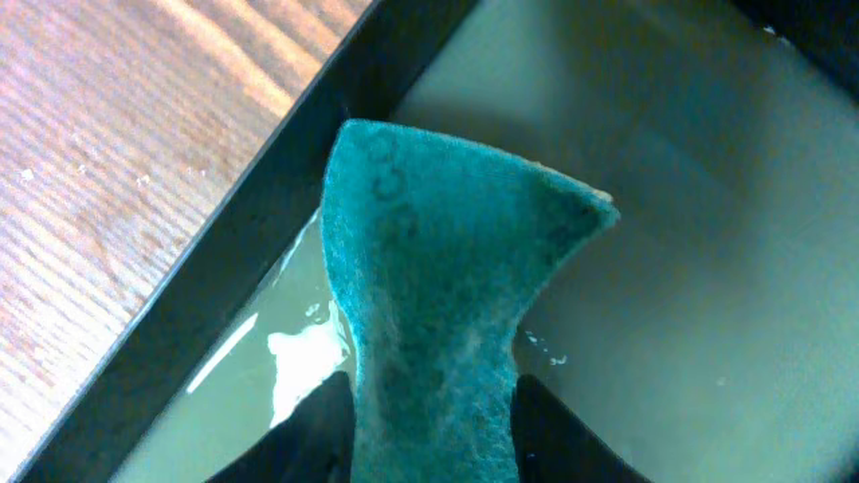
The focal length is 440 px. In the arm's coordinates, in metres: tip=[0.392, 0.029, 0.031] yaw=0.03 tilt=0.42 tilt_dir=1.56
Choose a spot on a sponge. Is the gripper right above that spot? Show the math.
Sponge: pixel (443, 270)
Where the gripper would land: (428, 396)
Error right in the picture: about 0.003 m
Error up in the picture: about 0.028 m
Picture right, in the arm's axes = (cos(yaw), sin(yaw)) = (cos(0.03), sin(0.03)) = (1.000, 0.030)
Picture up, in the arm's axes = (-sin(yaw), cos(yaw)) = (-0.030, 1.000)
Move = error right * picture right + error up * picture up = 0.003 * (1.000, 0.030) + 0.028 * (-0.030, 1.000) = (0.002, 0.028) m
New position = tip + move = (0.392, 0.029) + (0.002, 0.028) = (0.394, 0.057) m
Distance to move = sqrt(0.002^2 + 0.028^2) = 0.028 m
Lined up (within 0.02 m)? 0.028 >= 0.02, so no
